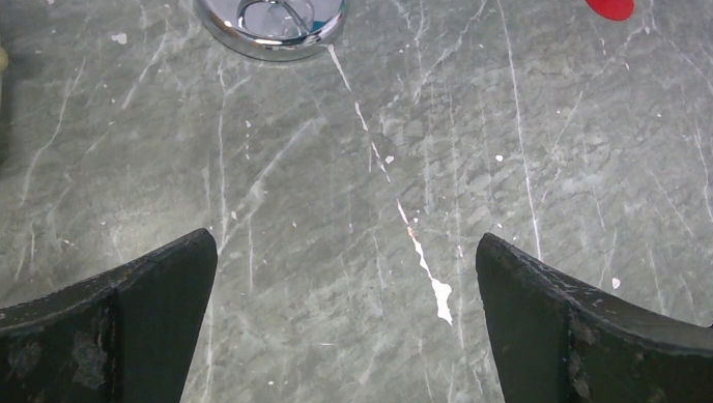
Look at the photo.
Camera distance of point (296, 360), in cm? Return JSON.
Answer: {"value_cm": 34.0}
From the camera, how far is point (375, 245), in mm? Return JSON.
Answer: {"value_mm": 380}
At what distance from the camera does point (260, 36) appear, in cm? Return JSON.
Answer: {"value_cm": 39.7}
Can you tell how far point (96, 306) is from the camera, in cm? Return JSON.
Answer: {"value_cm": 8.5}
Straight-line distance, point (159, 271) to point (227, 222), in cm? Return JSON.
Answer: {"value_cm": 25.6}
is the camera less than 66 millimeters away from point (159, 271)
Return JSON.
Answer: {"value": false}
